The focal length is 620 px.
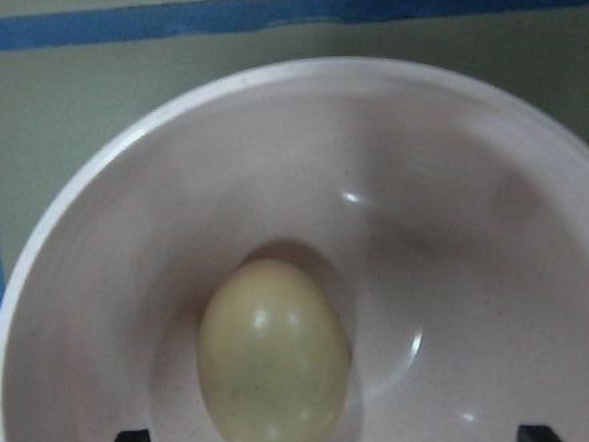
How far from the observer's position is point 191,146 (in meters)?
0.15

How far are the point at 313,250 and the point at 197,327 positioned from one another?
0.140ft

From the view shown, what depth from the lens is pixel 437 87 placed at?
121 millimetres

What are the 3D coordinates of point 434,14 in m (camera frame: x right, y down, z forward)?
(0.042, -0.062, 0.185)

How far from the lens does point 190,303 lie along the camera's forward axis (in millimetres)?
186

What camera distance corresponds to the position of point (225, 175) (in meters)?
0.17

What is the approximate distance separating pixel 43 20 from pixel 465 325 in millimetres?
156

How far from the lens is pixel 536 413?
0.17 metres

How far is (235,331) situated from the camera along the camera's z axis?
0.16 m

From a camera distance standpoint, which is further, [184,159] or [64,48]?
[64,48]

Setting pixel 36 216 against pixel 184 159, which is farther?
pixel 36 216

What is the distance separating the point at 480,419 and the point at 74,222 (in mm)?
127

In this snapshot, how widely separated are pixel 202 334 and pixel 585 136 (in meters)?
0.13

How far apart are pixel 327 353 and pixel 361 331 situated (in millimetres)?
28

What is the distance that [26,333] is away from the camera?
13.2 centimetres

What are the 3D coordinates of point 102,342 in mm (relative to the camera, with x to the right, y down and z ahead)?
(-50, 32, 161)

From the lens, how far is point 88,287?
15.2 centimetres

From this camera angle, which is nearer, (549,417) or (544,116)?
(549,417)

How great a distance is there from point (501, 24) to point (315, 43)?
55 millimetres

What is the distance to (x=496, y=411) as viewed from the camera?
7.05 inches

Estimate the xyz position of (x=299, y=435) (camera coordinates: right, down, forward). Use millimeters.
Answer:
(1, 57, 165)
